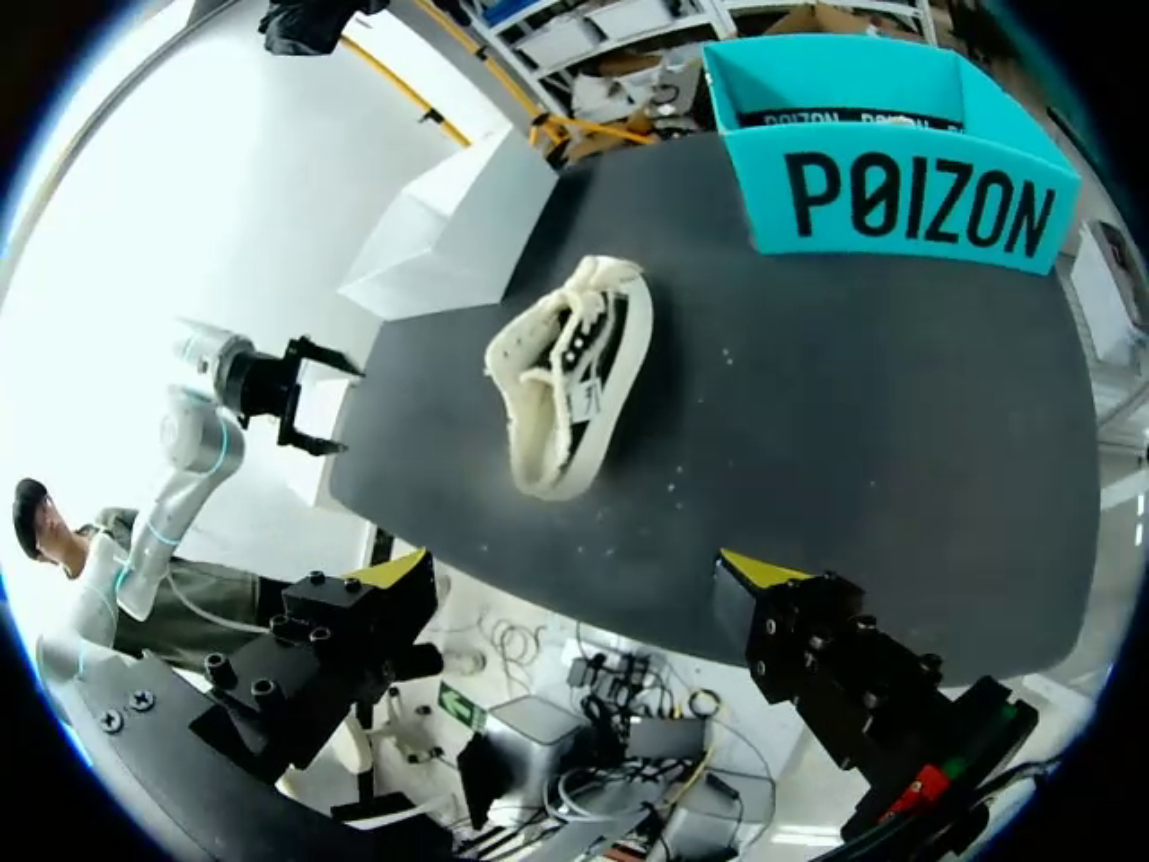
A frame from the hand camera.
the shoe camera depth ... 309 millimeters
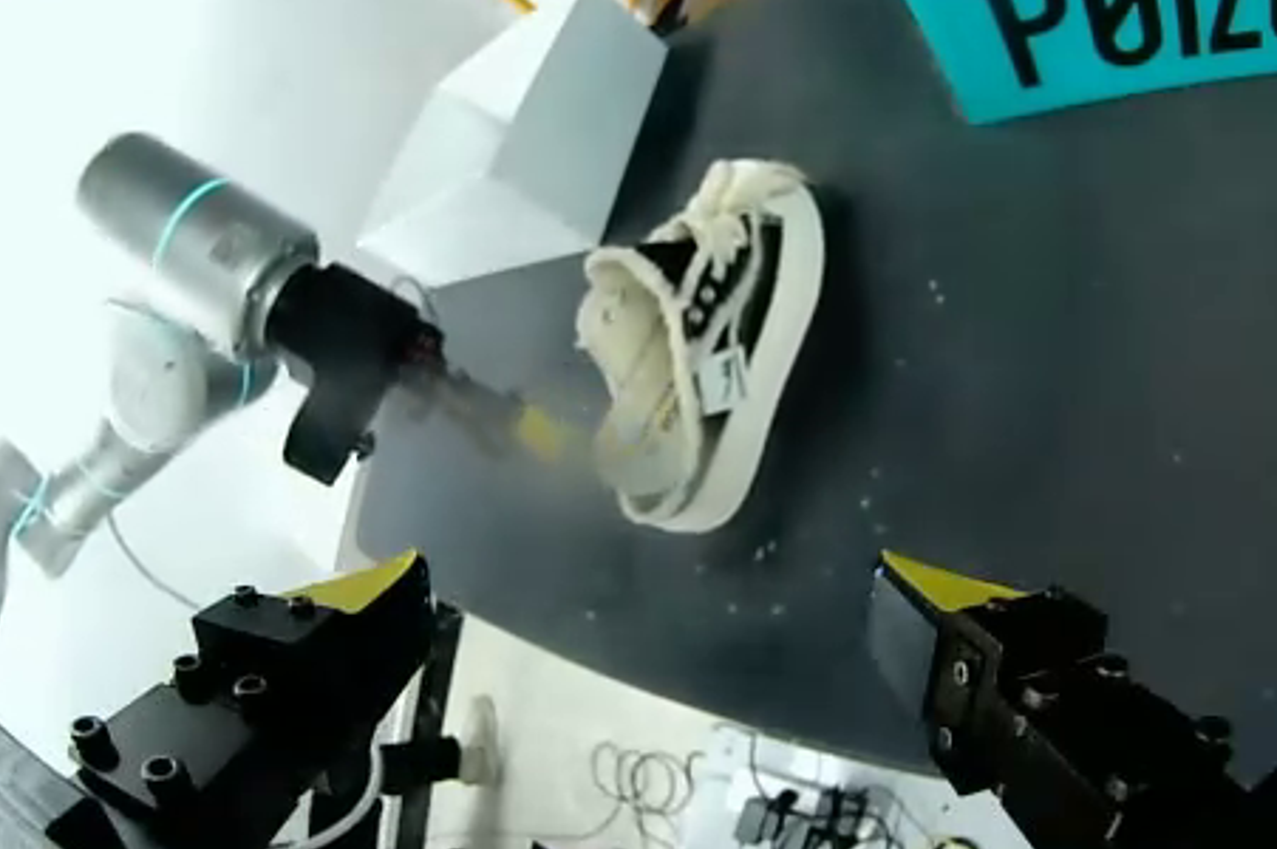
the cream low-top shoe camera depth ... 343 millimeters
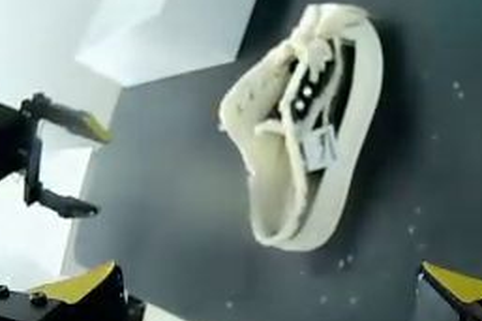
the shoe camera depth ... 336 millimeters
